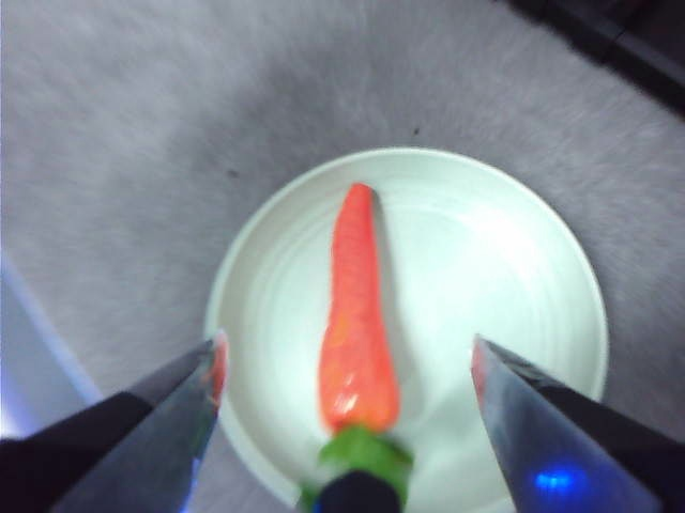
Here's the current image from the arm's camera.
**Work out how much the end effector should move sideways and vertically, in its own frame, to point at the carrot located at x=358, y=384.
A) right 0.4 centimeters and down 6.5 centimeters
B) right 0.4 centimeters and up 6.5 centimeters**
A)

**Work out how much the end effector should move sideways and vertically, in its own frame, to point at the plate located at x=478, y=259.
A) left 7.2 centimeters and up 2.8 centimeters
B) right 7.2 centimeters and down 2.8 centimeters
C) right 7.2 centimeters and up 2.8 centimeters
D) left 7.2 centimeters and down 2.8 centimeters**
B)

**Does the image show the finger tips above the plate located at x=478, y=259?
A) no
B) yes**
A)

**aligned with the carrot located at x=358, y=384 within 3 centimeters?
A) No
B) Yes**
A)

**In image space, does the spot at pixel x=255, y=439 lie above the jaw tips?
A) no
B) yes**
A)

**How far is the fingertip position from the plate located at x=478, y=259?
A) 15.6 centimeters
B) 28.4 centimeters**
A)

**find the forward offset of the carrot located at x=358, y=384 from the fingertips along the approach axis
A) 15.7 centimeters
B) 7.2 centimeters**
B)

